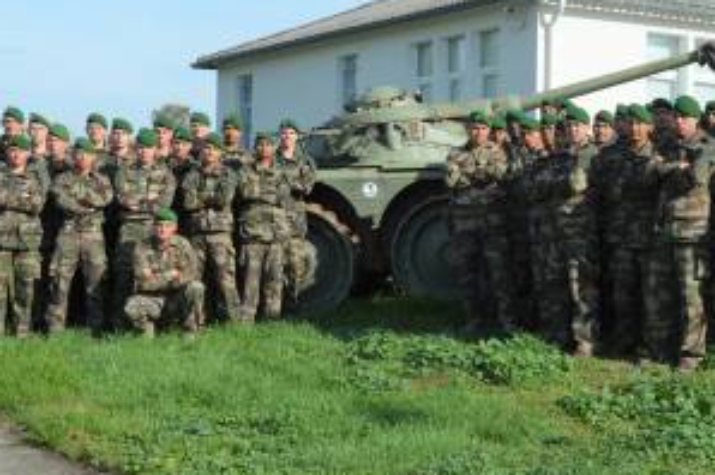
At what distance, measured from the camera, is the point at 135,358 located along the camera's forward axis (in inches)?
375

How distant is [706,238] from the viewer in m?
9.22

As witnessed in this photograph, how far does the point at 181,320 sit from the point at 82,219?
1.10 metres

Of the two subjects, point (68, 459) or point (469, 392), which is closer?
point (68, 459)

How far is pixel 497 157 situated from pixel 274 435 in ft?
13.7

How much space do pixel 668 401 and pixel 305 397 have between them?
2137 mm

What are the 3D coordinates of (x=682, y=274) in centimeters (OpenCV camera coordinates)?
(217, 25, 919)

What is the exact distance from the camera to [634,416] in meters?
7.78

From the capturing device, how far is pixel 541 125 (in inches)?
440

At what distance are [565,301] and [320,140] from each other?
4.60 meters

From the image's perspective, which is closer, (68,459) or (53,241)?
(68,459)

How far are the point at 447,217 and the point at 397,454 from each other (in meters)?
5.44

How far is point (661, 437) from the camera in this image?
7130mm

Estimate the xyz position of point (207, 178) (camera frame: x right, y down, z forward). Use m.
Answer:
(-1.18, -0.47, 11.13)

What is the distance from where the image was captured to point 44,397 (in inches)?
336

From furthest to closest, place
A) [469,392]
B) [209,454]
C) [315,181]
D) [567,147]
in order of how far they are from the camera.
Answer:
[315,181], [567,147], [469,392], [209,454]

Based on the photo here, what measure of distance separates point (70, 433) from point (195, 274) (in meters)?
3.46

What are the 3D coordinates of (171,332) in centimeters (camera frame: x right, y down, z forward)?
(-142, 73, 1093)

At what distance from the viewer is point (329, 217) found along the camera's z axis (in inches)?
490

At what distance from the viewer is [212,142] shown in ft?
37.0

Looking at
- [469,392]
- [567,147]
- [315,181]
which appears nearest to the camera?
[469,392]

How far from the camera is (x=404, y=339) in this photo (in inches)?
402

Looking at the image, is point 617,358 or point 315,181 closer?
point 617,358
